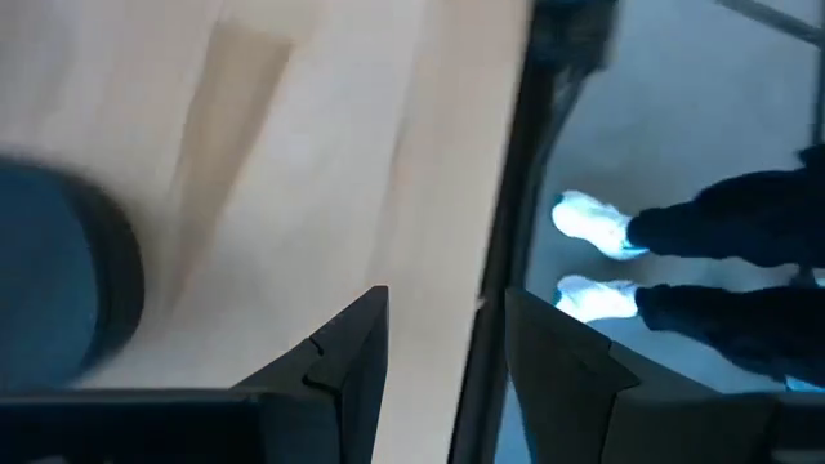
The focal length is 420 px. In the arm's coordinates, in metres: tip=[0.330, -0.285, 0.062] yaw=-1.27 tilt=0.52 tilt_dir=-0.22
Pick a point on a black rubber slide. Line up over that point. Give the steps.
Black rubber slide: at (70, 251)
Going straight down, the gripper lands at: (392, 295)
Error right in the image ~ -0.109 m
Error up in the image ~ 0.017 m
Image right, in the arm's axes = (cos(yaw), sin(yaw)) = (cos(-1.27), sin(-1.27)) = (0.296, -0.955)
Image up, in the arm's axes = (-sin(yaw), cos(yaw)) = (0.955, 0.296)
Move = error right * image right + error up * image up = -0.109 * (0.296, -0.955) + 0.017 * (0.955, 0.296) = (-0.016, 0.109) m
Goal = tip + move = (0.330, -0.285) + (-0.016, 0.109) = (0.314, -0.176) m
Length of the move = sqrt((-0.016)**2 + 0.109**2) = 0.110 m
Lined up to begin with (within 0.02 m)? 0.110 >= 0.02, so no
